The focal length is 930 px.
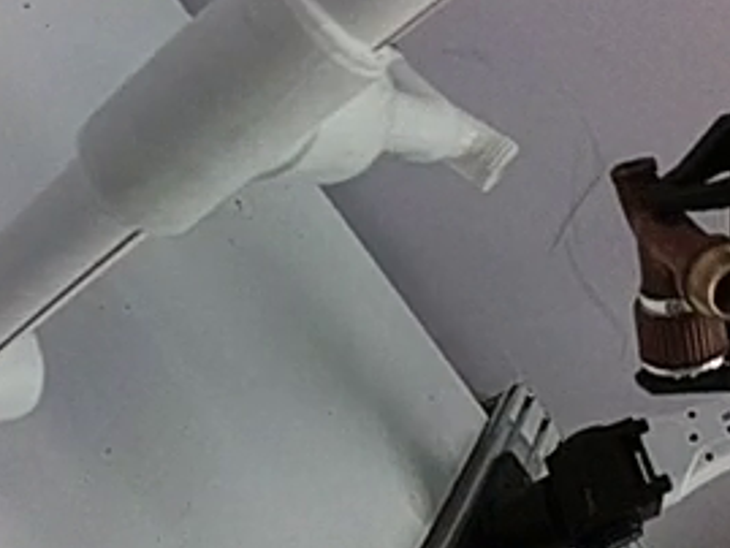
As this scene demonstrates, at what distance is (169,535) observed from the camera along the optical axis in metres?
0.500

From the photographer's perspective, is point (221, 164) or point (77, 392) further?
point (77, 392)

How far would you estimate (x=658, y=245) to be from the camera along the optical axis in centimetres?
34.4

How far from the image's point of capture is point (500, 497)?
743mm

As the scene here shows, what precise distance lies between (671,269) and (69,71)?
0.479m

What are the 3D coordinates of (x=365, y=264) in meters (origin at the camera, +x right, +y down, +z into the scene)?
(0.000, -0.009, 0.843)

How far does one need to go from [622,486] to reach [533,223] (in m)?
0.281

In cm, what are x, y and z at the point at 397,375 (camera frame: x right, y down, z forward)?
(2.8, 8.6, 78.1)

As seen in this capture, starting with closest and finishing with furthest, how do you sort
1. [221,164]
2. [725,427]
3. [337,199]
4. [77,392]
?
1. [221,164]
2. [77,392]
3. [725,427]
4. [337,199]

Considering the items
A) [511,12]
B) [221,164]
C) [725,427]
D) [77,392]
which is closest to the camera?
[221,164]

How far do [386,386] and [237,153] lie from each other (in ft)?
1.928

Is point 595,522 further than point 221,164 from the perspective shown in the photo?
Yes

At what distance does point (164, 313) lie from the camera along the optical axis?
1.952ft

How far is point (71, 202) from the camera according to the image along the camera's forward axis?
20.1cm

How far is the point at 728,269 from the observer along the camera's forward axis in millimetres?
331

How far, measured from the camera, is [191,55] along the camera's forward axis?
0.178 m

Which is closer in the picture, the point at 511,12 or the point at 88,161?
the point at 88,161

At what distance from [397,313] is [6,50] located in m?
0.413

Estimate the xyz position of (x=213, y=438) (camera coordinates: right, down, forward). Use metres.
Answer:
(-0.095, 0.104, 0.571)

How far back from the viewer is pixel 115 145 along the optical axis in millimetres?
188

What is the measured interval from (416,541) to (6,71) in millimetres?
454

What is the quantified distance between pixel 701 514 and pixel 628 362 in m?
0.189

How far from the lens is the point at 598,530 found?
642 mm
